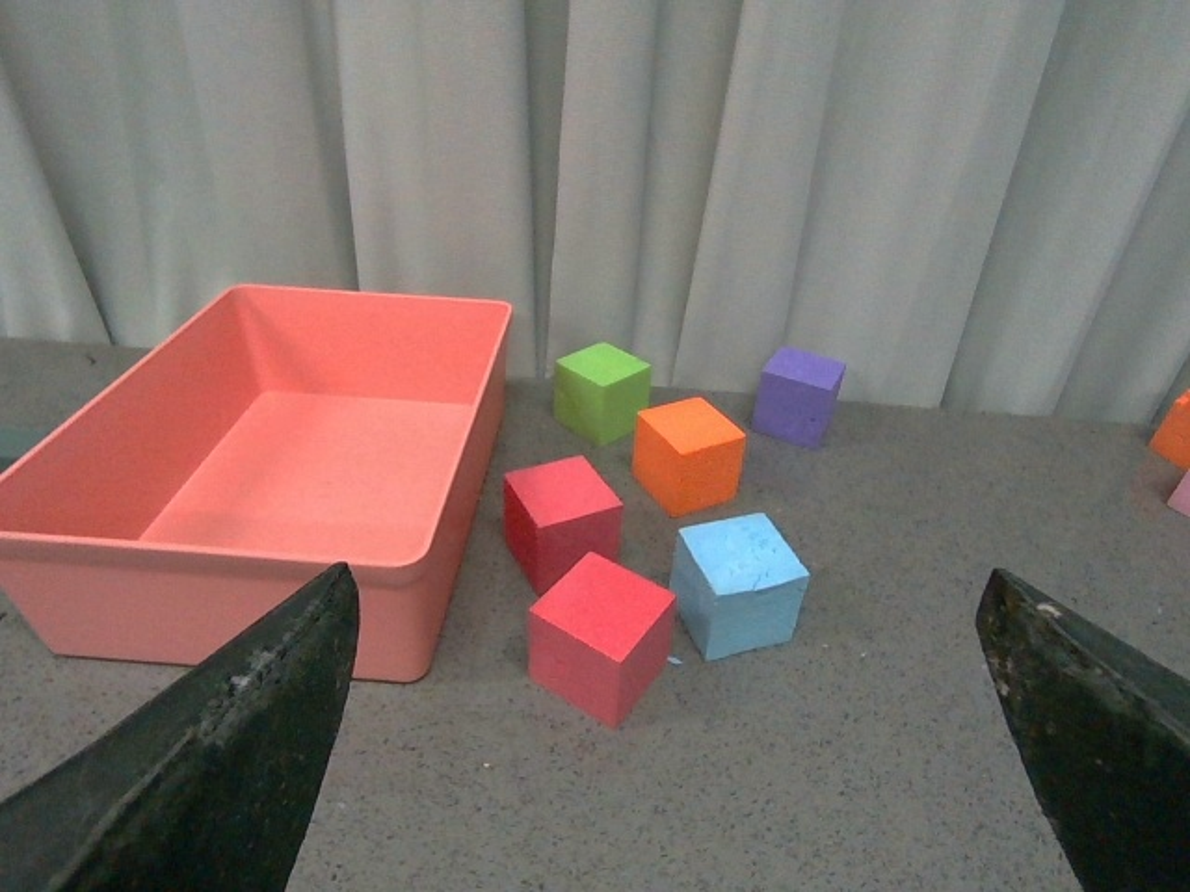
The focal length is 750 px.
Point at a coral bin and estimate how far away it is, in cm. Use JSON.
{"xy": [307, 428], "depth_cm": 63.4}
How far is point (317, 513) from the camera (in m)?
0.544
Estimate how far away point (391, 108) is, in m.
0.617
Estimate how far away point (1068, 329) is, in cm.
67.4
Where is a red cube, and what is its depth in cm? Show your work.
Position in the image: (601, 627)
Edges: (562, 696), (635, 575)
Span in the image = √((635 - 562)² + (696 - 575)²) = 141 px
Real span ≈ 7.9 cm
Depth = focal length × real span / span in the image = 750 × 7.9 / 141 = 42.0 cm
